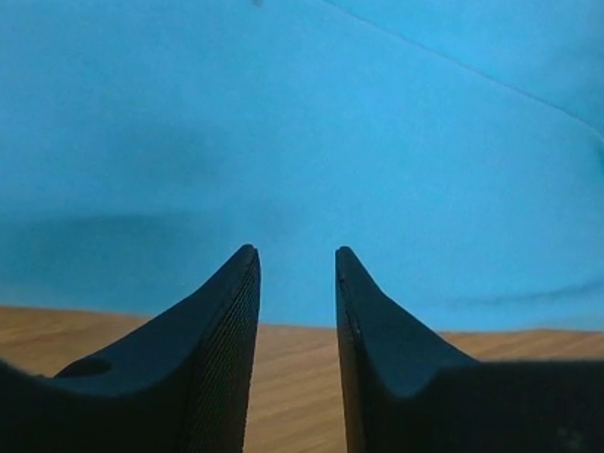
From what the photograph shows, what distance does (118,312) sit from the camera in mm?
183

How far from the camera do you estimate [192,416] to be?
7.6 cm

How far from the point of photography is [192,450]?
3.03 inches

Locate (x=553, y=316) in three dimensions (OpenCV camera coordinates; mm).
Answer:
(123, 44, 283)

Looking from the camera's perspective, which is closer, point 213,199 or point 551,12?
point 213,199

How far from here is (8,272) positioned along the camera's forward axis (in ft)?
0.542

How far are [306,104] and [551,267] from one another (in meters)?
0.155

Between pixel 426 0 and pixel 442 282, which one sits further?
pixel 442 282

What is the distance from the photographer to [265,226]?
198 millimetres

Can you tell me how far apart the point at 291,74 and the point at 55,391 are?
15.8cm

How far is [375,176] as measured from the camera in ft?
0.700

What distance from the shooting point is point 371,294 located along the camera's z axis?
0.108 metres

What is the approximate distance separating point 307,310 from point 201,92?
0.089 metres

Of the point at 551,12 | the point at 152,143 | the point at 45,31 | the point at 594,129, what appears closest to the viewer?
the point at 45,31

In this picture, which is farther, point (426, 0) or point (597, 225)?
point (597, 225)

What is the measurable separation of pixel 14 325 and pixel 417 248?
0.474 ft

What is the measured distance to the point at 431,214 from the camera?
0.756ft

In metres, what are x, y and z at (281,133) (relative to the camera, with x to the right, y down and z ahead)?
(-0.007, -0.031, 0.191)

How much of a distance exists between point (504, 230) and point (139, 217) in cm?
15.7

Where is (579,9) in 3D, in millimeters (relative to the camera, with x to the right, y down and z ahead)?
(120, -93, 239)

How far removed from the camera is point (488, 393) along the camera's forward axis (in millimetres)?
33

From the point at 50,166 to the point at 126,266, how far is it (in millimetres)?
38

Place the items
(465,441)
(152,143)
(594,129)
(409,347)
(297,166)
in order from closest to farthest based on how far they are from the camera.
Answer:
(465,441)
(409,347)
(152,143)
(297,166)
(594,129)
